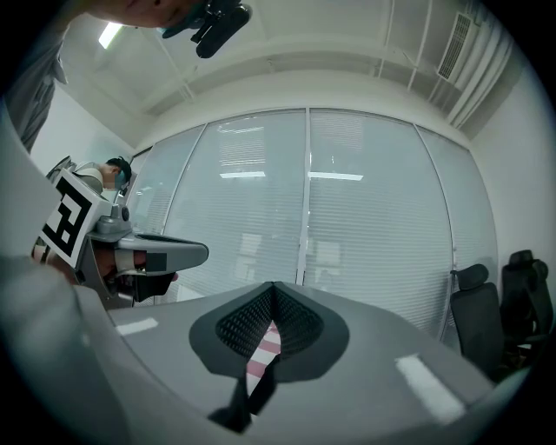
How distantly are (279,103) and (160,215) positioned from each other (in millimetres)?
1520

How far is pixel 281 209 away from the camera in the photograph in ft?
2.441

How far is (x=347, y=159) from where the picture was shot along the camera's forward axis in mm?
763

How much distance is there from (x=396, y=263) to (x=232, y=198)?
105.4 cm

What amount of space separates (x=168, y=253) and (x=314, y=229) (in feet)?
2.177

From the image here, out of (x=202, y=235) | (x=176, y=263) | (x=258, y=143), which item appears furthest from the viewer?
(x=258, y=143)

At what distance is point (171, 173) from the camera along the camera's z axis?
1.050 metres

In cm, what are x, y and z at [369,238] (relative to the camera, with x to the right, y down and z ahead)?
(50.1, 10.0, 62.2)

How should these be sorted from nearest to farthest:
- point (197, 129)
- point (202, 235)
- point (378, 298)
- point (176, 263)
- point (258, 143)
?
point (176, 263)
point (378, 298)
point (202, 235)
point (258, 143)
point (197, 129)

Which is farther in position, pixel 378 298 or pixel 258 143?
pixel 258 143

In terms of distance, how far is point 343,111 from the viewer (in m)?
0.893

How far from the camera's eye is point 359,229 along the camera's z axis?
646 millimetres

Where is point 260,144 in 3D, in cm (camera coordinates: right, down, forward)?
(-12.9, -57.6, 91.8)

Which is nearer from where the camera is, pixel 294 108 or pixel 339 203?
pixel 339 203

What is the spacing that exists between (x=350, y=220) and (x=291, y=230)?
333mm

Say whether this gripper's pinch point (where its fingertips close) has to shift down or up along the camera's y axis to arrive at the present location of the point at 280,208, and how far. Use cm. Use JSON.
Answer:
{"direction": "up", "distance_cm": 12.2}

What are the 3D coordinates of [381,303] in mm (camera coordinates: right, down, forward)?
(555, 443, 515)

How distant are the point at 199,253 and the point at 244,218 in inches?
25.13

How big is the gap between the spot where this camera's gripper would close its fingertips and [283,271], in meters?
0.587

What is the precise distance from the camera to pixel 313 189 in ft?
2.463

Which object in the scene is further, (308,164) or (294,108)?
(294,108)

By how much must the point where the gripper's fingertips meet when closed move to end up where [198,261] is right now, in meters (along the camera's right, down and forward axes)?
(-0.086, -0.004, 0.032)

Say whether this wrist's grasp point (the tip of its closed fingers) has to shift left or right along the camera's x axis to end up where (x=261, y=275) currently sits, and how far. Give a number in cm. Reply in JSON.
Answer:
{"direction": "left", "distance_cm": 7.3}

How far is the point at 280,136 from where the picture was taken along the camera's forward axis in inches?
35.78

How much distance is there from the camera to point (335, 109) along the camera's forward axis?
35.60 inches

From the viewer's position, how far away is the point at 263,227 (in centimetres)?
73.5

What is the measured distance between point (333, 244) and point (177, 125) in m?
2.379
